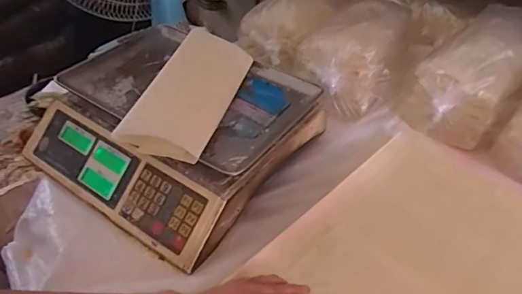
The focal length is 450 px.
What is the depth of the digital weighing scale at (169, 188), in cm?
65.7
